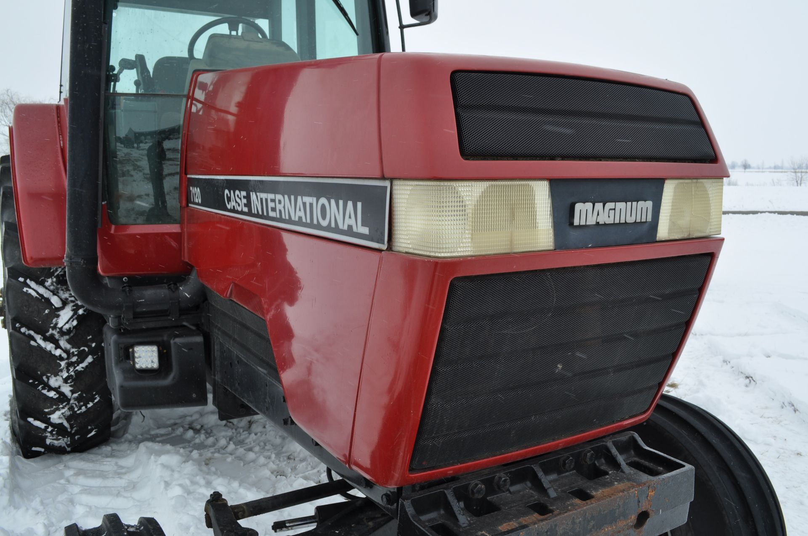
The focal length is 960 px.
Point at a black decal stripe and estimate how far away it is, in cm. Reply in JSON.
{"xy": [301, 204], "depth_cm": 179.0}
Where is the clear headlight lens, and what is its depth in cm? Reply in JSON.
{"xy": [470, 217], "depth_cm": 154.4}
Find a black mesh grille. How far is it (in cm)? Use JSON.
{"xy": [551, 354], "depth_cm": 176.5}
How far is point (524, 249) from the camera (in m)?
1.615
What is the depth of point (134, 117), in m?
2.450
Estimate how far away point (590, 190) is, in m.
1.690
